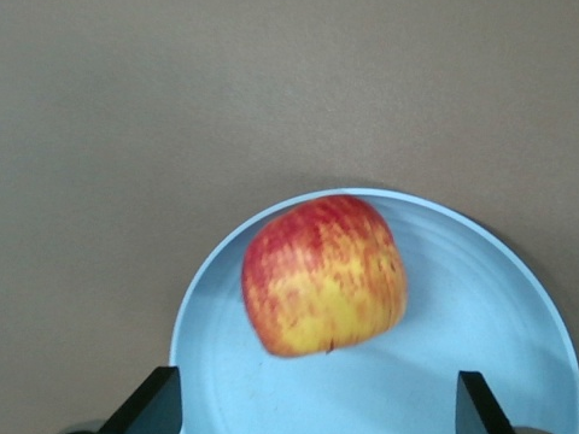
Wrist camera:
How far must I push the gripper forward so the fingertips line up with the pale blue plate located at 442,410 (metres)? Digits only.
0.064

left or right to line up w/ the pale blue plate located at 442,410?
right

